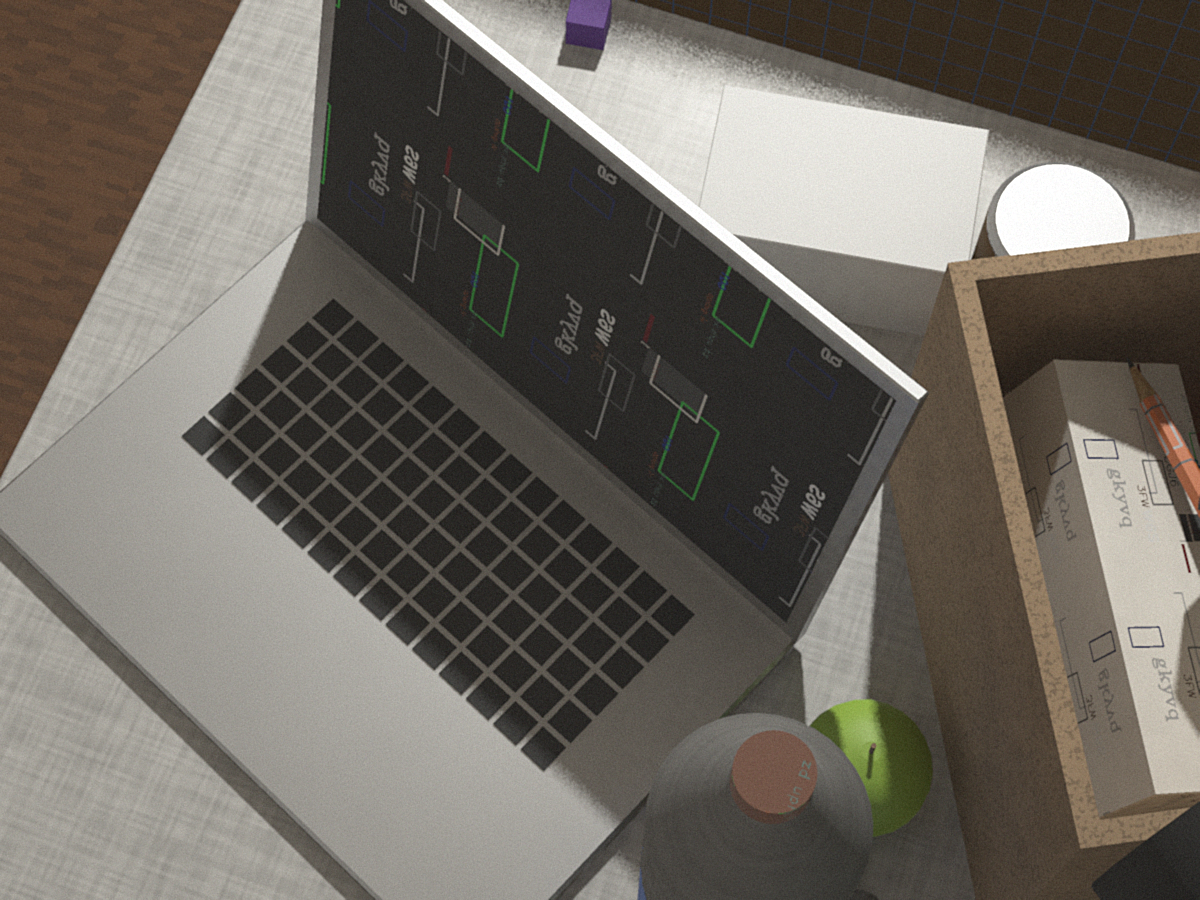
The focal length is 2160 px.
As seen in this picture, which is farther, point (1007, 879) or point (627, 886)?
point (627, 886)

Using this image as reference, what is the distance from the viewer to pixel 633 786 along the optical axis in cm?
106.3

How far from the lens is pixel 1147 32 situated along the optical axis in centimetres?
166.5

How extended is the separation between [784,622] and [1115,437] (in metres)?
0.202

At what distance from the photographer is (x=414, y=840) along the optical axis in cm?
105.3

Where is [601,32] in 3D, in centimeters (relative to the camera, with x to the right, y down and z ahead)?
(0.1, -23.7, 122.8)

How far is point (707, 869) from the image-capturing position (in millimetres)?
802

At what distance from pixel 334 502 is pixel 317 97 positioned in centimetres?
20.8

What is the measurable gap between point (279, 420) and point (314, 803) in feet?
0.678

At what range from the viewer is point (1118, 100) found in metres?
1.754

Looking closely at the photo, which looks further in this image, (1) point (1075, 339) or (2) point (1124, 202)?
(2) point (1124, 202)

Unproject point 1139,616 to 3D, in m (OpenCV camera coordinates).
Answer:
(0.236, 0.073, 0.944)

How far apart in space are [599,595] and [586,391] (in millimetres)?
104

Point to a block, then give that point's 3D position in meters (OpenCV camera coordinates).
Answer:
(588, 23), at (-0.007, -0.242, 1.225)

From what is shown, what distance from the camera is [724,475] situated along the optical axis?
104.8cm

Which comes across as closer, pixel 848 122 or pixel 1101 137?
pixel 848 122

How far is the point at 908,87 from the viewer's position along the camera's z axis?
1.236 m

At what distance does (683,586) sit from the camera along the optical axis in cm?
110.4
